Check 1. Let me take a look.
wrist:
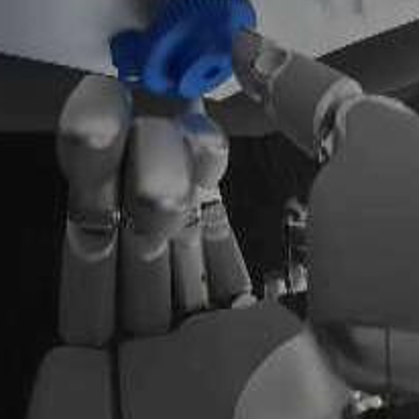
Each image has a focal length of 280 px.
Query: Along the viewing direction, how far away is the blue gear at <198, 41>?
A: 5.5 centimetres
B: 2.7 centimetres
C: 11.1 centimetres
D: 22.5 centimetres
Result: C
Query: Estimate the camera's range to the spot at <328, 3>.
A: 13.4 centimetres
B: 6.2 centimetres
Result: A
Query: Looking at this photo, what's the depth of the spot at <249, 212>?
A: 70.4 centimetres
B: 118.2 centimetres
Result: B
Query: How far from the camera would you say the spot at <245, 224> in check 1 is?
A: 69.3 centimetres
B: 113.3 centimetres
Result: B
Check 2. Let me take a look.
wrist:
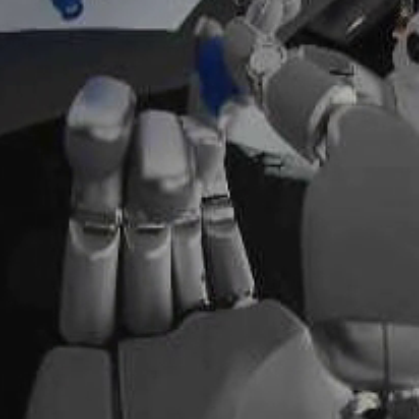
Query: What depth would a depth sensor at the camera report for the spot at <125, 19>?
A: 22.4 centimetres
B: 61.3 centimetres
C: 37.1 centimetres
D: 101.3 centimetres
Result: A
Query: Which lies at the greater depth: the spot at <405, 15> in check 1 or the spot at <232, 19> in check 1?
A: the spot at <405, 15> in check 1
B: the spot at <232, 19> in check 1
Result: A
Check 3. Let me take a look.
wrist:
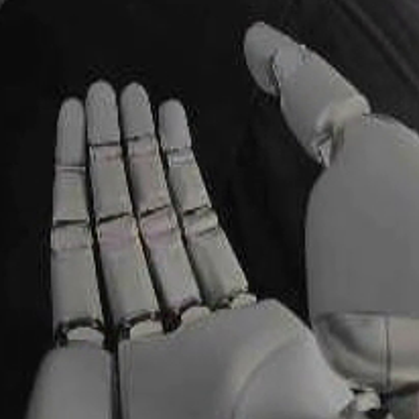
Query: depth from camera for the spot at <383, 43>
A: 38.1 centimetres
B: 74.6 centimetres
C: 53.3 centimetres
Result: B
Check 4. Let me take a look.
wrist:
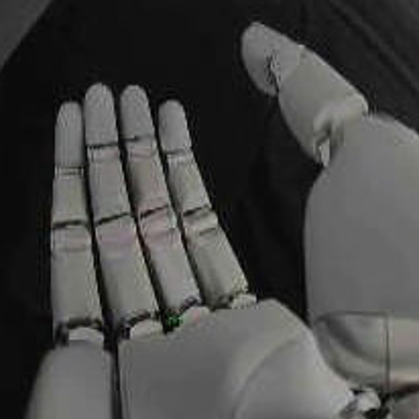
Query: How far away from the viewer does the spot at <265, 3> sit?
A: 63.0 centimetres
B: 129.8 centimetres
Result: A
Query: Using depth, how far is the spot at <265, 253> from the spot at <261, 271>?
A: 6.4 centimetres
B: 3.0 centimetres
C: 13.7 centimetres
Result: B
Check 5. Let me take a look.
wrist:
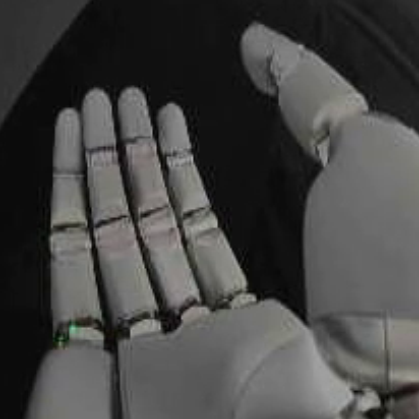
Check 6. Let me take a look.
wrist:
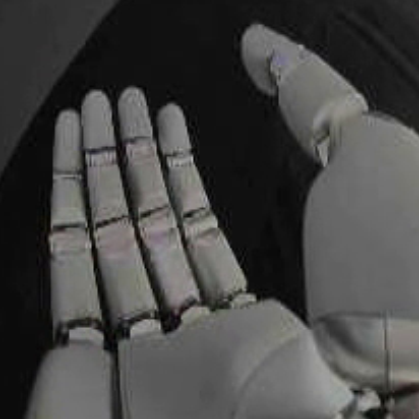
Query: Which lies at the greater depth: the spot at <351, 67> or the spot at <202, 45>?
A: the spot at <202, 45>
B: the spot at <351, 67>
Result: B
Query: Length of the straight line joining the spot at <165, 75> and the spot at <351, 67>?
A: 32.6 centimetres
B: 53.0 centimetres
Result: B
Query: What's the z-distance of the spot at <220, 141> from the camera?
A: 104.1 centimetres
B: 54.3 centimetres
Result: B
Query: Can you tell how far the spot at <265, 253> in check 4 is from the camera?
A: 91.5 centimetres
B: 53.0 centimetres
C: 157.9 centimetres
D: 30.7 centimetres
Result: B
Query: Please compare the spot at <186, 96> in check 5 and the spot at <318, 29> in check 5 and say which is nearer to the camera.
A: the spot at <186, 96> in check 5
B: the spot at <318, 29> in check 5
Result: A
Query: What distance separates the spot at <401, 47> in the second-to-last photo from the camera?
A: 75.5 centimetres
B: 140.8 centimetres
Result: A
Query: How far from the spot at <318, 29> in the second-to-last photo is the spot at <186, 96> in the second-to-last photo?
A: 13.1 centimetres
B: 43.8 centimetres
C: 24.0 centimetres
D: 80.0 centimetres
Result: B
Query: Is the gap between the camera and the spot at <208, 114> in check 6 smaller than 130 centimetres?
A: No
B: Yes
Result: B
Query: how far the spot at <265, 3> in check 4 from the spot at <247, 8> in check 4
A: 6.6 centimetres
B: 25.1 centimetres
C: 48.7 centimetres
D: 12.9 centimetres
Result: A
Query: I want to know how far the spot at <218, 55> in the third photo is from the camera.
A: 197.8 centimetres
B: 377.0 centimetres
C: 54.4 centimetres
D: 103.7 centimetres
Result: C
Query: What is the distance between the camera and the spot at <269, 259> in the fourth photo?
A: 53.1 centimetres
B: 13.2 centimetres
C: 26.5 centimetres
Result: A
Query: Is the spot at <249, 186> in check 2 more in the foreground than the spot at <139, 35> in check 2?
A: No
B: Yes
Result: A
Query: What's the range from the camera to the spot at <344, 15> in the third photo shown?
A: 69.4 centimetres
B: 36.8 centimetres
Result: A
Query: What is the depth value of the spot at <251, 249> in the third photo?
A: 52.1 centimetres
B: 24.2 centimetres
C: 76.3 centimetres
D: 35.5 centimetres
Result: A
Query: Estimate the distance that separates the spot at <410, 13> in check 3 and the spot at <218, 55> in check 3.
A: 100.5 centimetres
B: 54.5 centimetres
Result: A
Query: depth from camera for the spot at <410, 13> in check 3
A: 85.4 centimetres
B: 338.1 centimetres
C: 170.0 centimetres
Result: A
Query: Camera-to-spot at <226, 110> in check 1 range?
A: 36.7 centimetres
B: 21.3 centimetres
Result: A
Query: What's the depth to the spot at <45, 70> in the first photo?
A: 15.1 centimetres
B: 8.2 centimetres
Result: A
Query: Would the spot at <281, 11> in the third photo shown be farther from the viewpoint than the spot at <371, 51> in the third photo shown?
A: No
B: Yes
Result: A
